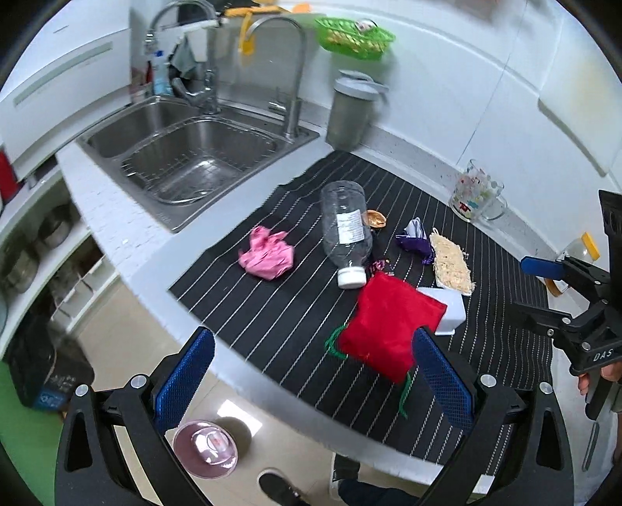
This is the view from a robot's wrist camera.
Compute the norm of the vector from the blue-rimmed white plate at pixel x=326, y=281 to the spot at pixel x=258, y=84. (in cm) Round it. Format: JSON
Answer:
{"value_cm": null}
